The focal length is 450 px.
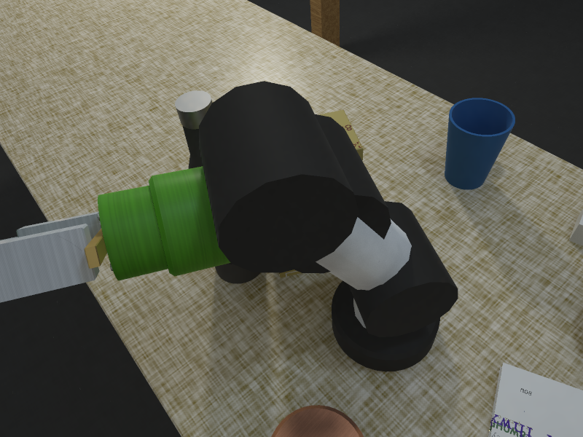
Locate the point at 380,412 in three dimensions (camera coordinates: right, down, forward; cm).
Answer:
(8.2, 18.1, 42.4)

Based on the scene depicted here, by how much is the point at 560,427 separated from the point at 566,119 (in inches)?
64.80

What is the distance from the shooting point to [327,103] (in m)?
0.74

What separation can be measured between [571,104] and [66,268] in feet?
6.58

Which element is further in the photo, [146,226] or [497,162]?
[497,162]

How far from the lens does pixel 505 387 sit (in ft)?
1.37

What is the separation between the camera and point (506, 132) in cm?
51.5

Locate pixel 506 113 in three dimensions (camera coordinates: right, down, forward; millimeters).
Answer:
(257, -125, 543)

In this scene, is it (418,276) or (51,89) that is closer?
(418,276)

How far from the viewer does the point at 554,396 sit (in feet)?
1.34

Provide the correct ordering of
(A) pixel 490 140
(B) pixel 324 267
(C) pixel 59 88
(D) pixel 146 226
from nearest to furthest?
1. (D) pixel 146 226
2. (B) pixel 324 267
3. (A) pixel 490 140
4. (C) pixel 59 88

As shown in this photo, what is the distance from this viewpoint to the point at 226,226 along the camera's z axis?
0.24 meters

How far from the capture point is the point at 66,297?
4.527 ft

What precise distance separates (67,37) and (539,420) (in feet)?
3.48

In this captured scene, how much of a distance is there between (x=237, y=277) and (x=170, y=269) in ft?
0.75

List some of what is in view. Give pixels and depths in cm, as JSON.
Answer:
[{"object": "cup", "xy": [473, 148], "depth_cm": 53.2}]

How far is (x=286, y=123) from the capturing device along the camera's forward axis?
0.845 feet

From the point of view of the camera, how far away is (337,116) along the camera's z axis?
0.44m
